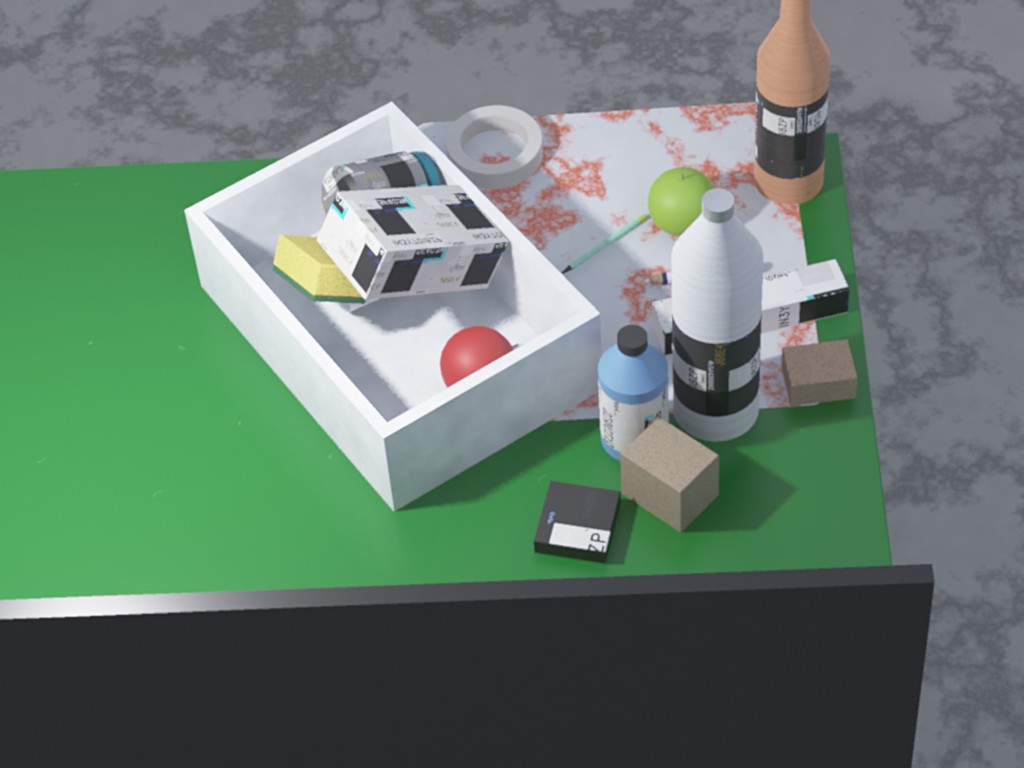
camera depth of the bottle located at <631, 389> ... 2.6 meters
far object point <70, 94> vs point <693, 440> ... point <70, 94>
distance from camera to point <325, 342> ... 2.8 meters
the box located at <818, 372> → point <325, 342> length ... 0.5 meters
